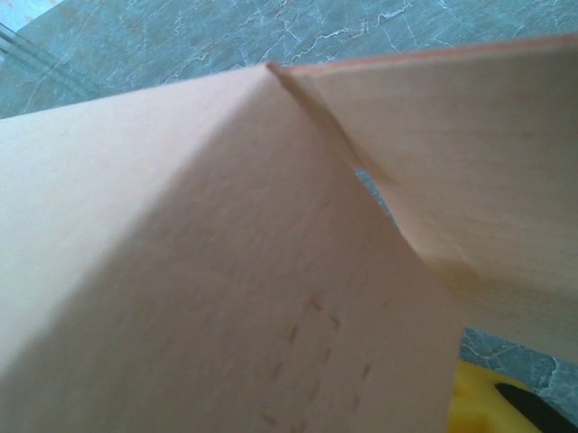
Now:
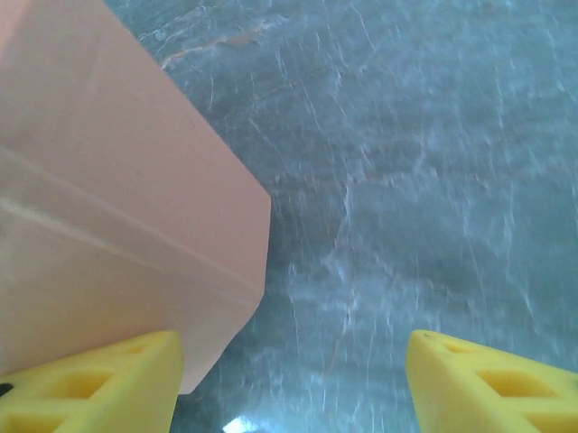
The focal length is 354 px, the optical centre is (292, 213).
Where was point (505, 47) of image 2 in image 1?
out of view
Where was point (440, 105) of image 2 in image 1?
out of view
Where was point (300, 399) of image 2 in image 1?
out of view
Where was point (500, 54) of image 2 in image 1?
out of view
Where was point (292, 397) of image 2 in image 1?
out of view
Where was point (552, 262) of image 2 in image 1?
out of view
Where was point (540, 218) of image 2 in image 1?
out of view
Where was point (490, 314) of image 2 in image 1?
out of view
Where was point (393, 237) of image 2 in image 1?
out of view
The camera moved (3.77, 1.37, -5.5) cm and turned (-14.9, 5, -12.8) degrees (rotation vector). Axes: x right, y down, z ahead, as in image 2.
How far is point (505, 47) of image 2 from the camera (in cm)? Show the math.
Same point in image 1: out of view, so can't triangulate
Estimated depth ≈ 16.0 cm
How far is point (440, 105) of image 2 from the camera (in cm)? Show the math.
Same point in image 1: out of view, so can't triangulate
Estimated depth ≈ 16.6 cm
